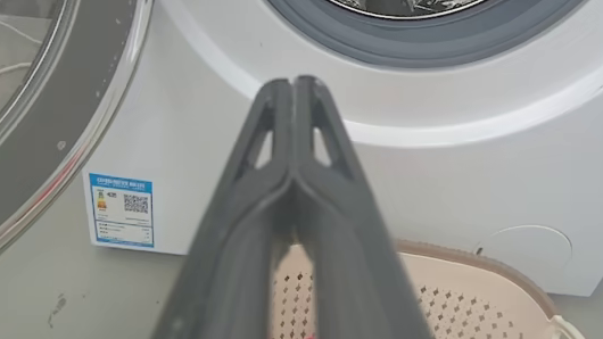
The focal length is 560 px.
Along the optical axis, what's the offset from the machine located at 489,147 to the surface at 83,317?
Roughly 9.8 cm.

Give me the depth of the surface at 501,160.
Its depth is about 57.5 cm.

What's the depth to the surface at 31,321?
65.2 cm, roughly.

Tell me the distance between the camera and the surface at 137,172.
That's 60.9 cm.

Tell me the distance from the viewpoint to the surface at 570,278.
Somewhere near 69.9 cm.

Which is closer: the surface at 183,17, the surface at 196,163?
It's the surface at 183,17.

Could you tell me how far apart the machine located at 489,147 and the surface at 137,172 really are?
The distance is about 36.8 cm.

